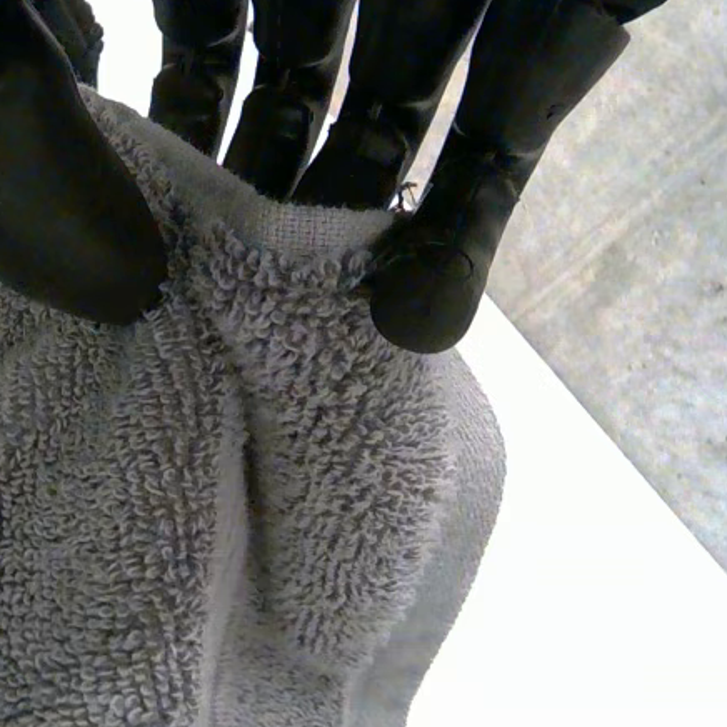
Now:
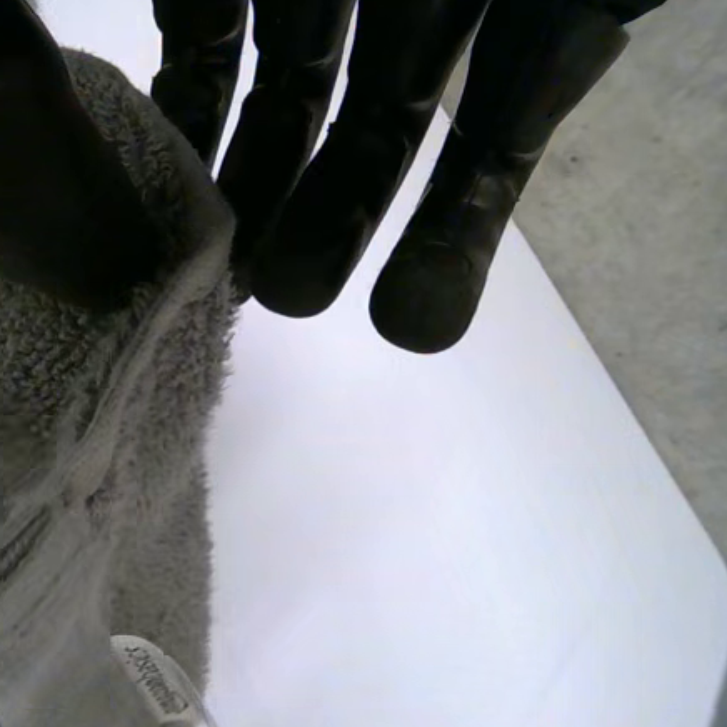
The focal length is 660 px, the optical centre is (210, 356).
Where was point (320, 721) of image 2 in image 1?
out of view
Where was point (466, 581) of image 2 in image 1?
out of view
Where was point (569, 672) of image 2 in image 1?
out of view
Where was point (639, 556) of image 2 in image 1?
out of view
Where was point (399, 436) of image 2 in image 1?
out of view
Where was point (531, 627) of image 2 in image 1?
out of view
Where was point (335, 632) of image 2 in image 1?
out of view
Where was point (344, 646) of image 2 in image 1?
out of view
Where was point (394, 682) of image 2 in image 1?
out of view
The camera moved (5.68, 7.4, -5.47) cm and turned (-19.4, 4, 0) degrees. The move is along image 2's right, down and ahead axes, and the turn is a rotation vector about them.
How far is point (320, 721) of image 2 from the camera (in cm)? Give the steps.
Match in image 1: out of view, so can't triangulate
Depth ~ 29.2 cm
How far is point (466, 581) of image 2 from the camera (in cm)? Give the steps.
Match in image 1: out of view, so can't triangulate
Depth ~ 38.5 cm
